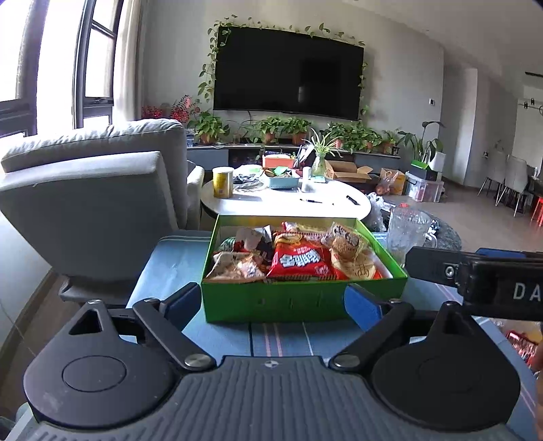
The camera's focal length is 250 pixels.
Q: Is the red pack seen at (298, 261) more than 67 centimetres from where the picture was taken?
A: no
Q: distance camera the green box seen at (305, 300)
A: Approximately 30 centimetres.
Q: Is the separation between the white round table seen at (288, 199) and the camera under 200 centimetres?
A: yes
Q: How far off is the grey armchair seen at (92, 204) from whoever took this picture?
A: 47 centimetres or so.
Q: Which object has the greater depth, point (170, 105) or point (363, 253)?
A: Point (170, 105) is the more distant one.
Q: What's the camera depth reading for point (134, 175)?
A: About 45 centimetres.
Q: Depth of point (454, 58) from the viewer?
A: Approximately 245 centimetres.
